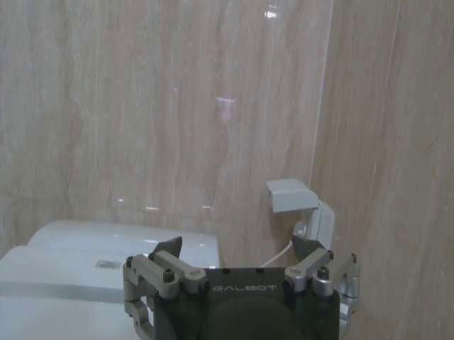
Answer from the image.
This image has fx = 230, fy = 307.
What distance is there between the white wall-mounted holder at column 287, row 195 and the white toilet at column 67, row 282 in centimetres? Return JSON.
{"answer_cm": 46.1}

